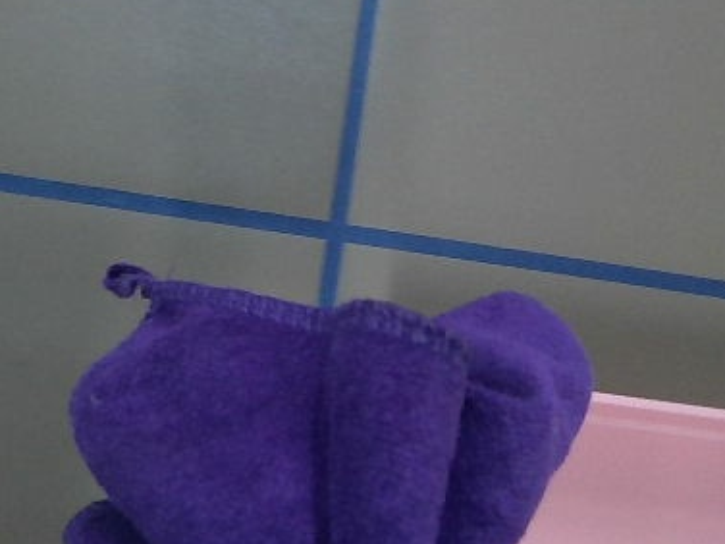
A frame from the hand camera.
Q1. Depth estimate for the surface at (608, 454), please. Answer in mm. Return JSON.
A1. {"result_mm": 491}

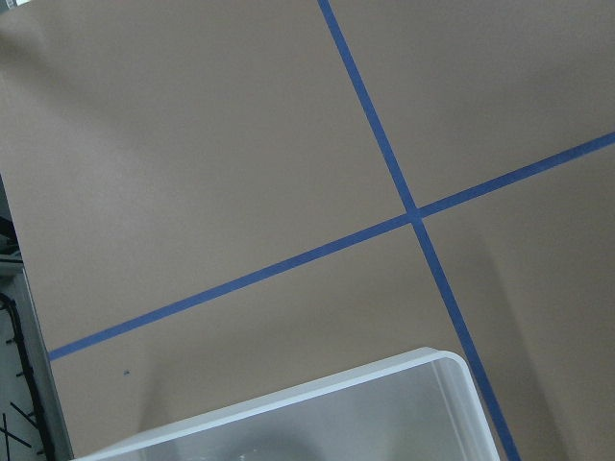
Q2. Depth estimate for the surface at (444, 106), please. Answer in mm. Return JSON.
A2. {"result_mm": 424}

